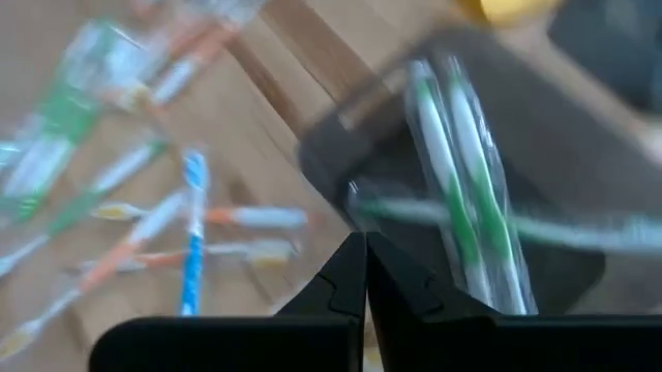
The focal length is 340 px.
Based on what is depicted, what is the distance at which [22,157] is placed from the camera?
0.974 ft

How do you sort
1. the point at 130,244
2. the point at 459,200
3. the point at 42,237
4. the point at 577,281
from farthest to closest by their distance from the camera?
the point at 42,237 → the point at 130,244 → the point at 577,281 → the point at 459,200

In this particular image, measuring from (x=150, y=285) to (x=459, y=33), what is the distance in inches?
12.91

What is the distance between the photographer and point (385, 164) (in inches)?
10.25

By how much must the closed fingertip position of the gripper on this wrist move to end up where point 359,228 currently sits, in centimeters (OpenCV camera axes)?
(0.6, 1.3, 14.0)

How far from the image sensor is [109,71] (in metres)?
0.32

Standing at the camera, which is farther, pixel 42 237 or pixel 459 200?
pixel 42 237

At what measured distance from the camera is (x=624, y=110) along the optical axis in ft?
0.83

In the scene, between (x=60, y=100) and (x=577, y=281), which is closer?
(x=577, y=281)

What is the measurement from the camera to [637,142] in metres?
0.24

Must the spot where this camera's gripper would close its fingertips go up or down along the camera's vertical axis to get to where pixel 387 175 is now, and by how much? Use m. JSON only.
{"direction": "up", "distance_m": 0.027}

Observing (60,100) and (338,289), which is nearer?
(338,289)

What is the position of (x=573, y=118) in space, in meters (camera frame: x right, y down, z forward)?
(0.182, -0.053, 0.255)

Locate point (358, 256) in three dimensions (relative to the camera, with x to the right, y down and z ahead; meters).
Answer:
(0.005, 0.017, 0.083)

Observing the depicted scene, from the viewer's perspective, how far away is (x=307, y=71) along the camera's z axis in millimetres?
296

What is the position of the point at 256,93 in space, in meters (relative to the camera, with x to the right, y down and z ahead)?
(-0.072, -0.083, 0.296)

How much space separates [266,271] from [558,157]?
233mm

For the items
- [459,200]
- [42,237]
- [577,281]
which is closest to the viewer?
[459,200]

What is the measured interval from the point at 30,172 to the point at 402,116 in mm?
329

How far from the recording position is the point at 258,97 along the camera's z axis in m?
0.29

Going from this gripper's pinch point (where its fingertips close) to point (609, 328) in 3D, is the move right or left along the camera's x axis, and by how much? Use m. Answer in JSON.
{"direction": "right", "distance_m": 0.018}

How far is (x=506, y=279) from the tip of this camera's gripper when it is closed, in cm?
11.9

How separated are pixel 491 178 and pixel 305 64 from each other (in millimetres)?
190

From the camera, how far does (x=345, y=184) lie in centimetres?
25.9

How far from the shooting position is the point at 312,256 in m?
0.25

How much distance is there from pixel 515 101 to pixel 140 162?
316 mm

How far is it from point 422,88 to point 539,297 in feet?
0.52
